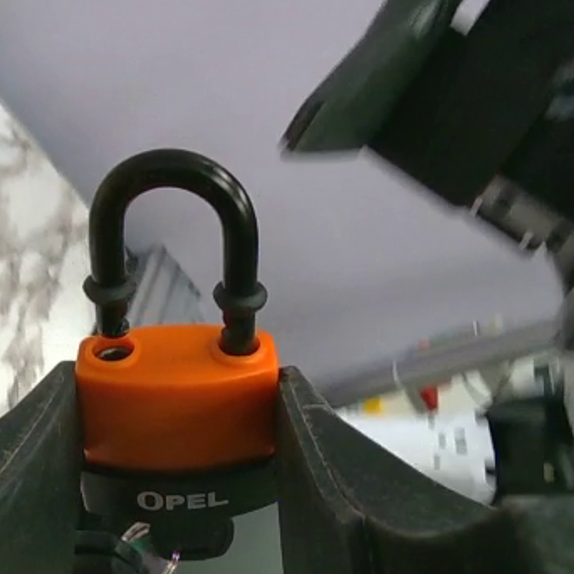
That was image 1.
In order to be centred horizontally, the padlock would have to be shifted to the right.
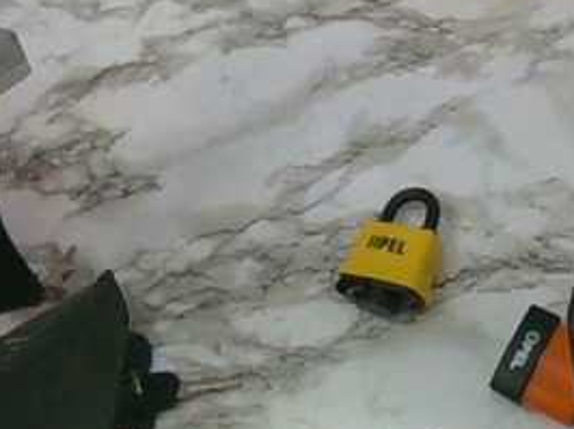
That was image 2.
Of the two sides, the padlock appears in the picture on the right.
